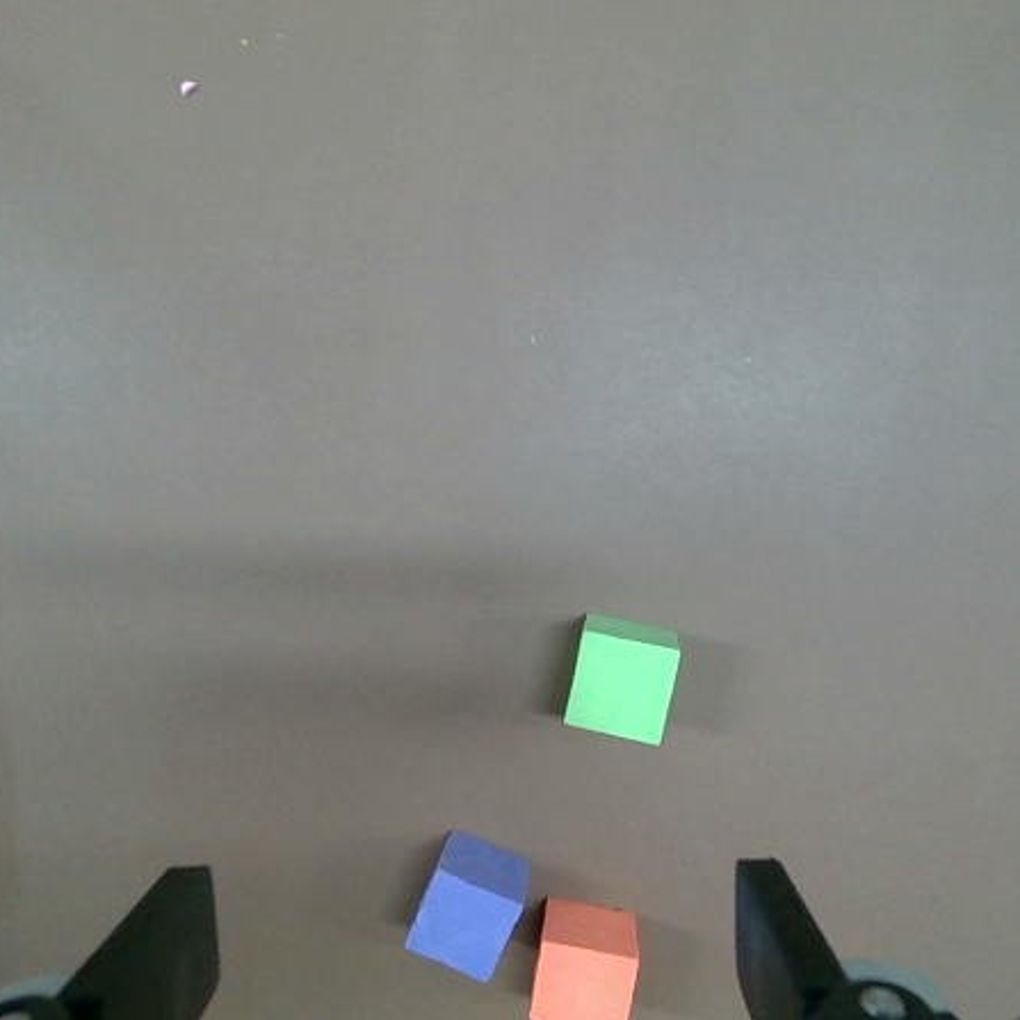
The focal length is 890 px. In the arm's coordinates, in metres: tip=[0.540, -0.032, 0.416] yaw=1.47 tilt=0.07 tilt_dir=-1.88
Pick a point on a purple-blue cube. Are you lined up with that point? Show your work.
Purple-blue cube: pixel (473, 902)
Going straight down, the gripper lands at: (559, 577)
Offset right in the picture ≈ -0.054 m
Offset up in the picture ≈ -0.197 m
Picture right, in the arm's axes = (cos(yaw), sin(yaw)) = (cos(1.47), sin(1.47)) = (0.101, 0.995)
Picture up, in the arm's axes = (-sin(yaw), cos(yaw)) = (-0.995, 0.101)
Move = offset right × picture right + offset up × picture up = -0.054 × (0.101, 0.995) + (-0.197) × (-0.995, 0.101) = (0.191, -0.074) m
Goal = tip + move = (0.540, -0.032) + (0.191, -0.074) = (0.731, -0.106) m
Distance to move = √(0.191² + (-0.074)²) = 0.205 m
Lined up (within 0.02 m)? 0.205 ≥ 0.02, so no
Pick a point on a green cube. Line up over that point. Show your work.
Green cube: pixel (626, 674)
Going straight down, the gripper lands at: (559, 577)
Offset right in the picture ≈ 0.041 m
Offset up in the picture ≈ -0.052 m
Picture right, in the arm's axes = (cos(yaw), sin(yaw)) = (cos(1.47), sin(1.47)) = (0.101, 0.995)
Picture up, in the arm's axes = (-sin(yaw), cos(yaw)) = (-0.995, 0.101)
Move = offset right × picture right + offset up × picture up = 0.041 × (0.101, 0.995) + (-0.052) × (-0.995, 0.101) = (0.056, 0.036) m
Goal = tip + move = (0.540, -0.032) + (0.056, 0.036) = (0.596, 0.004) m
Distance to move = √(0.056² + 0.036²) = 0.067 m
Already lined up (within 0.02 m)? 0.067 ≥ 0.02, so no
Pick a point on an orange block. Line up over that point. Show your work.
Orange block: pixel (585, 982)
Going straight down, the gripper lands at: (559, 577)
Offset right in the picture ≈ 0.015 m
Offset up in the picture ≈ -0.252 m
Picture right, in the arm's axes = (cos(yaw), sin(yaw)) = (cos(1.47), sin(1.47)) = (0.101, 0.995)
Picture up, in the arm's axes = (-sin(yaw), cos(yaw)) = (-0.995, 0.101)
Move = offset right × picture right + offset up × picture up = 0.015 × (0.101, 0.995) + (-0.252) × (-0.995, 0.101) = (0.252, -0.011) m
Goal = tip + move = (0.540, -0.032) + (0.252, -0.011) = (0.792, -0.043) m
Distance to move = √(0.252² + (-0.011)²) = 0.252 m
Already lined up (within 0.02 m)? 0.252 ≥ 0.02, so no
